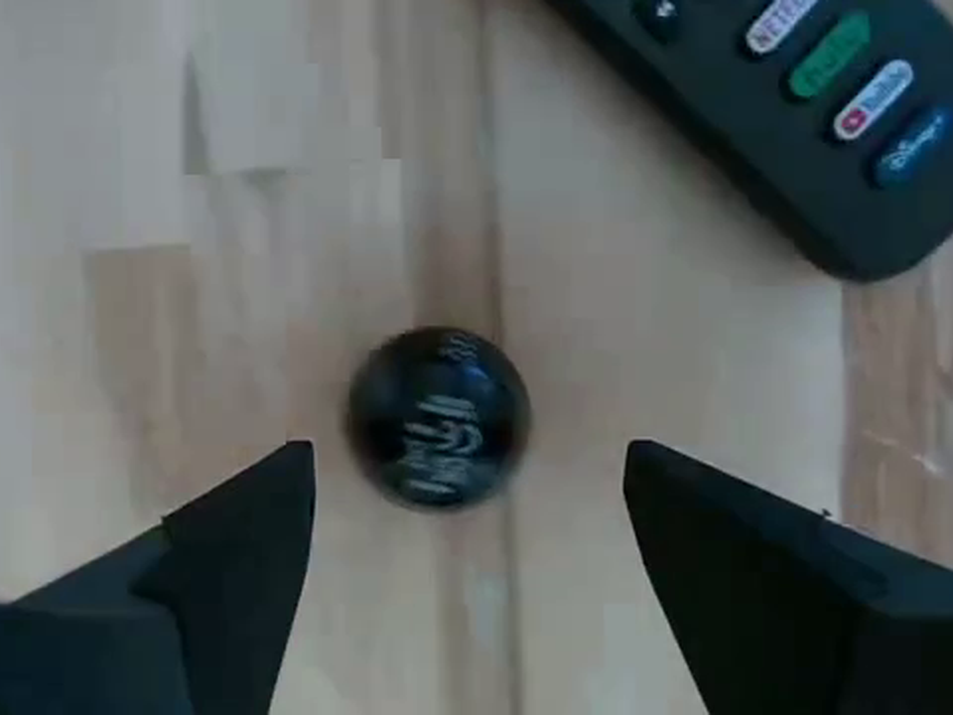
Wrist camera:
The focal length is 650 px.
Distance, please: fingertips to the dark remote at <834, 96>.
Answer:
Roughly 8.9 centimeters.
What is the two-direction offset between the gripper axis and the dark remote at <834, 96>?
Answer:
Right 6.1 centimeters, up 6.1 centimeters.
